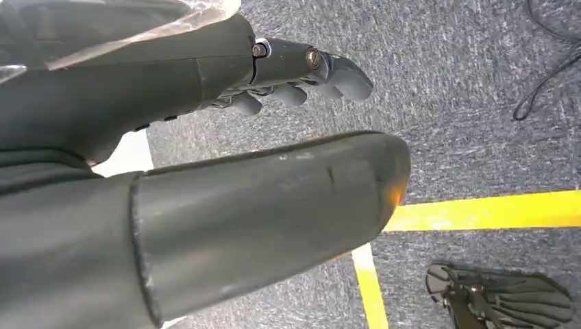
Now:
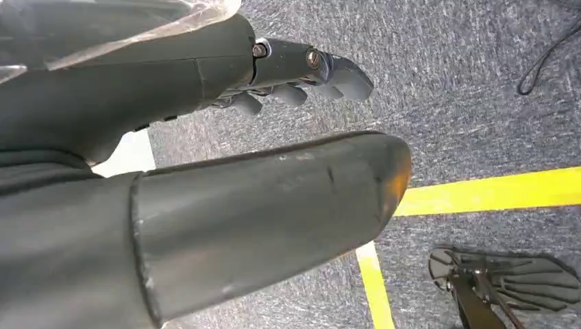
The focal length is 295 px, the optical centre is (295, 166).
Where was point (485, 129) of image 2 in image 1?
[482, 151]
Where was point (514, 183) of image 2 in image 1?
[509, 204]
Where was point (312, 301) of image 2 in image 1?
[310, 311]
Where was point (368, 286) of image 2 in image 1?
[366, 298]
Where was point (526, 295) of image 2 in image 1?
[520, 312]
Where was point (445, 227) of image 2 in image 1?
[442, 244]
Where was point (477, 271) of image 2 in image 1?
[473, 289]
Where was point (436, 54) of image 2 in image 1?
[435, 76]
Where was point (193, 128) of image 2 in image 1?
[194, 136]
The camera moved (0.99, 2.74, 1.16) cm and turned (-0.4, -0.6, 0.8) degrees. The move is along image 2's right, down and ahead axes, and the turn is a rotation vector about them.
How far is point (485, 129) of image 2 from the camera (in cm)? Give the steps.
Same point in image 1: (482, 151)
Lens distortion: small
Without the rotation = (482, 151) rotated by (0.4, 0.6, -0.8) degrees = (486, 146)
Parallax in y = 146 - 129 = 17 px
Pixels from centre = 146 - 166 = -20 px
Depth = (focal length * move down - pixels from centre * move ahead) / parallax = (295 * 2.74 - (-20) * 1.16) / 17 = (808.3 - (-23.2)) / 17 = 831.5 / 17 = 48.9 cm
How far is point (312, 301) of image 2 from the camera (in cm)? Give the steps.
Same point in image 1: (310, 311)
Lens distortion: small
Without the rotation = (310, 311) rotated by (0.4, 0.6, -0.8) degrees = (315, 308)
Parallax in y = 308 - 301 = 7 px, too small to triangulate
Depth: about 82.5 cm
